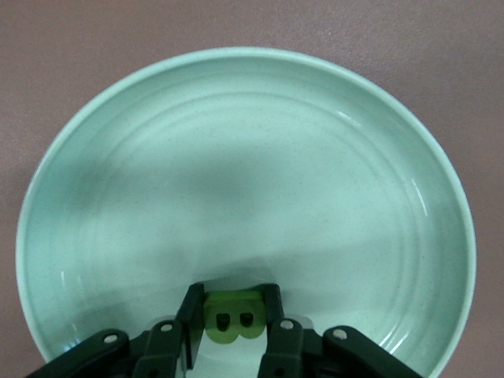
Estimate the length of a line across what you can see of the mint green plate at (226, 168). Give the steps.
Physical size: about 17.8 cm
Edge pixels: (25, 198), (470, 217)
Apparent size = sqrt((470 - 25)^2 + (217 - 198)^2) = 445 px
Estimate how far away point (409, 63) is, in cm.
13.4
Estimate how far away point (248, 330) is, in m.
0.15
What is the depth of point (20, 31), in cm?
13.2
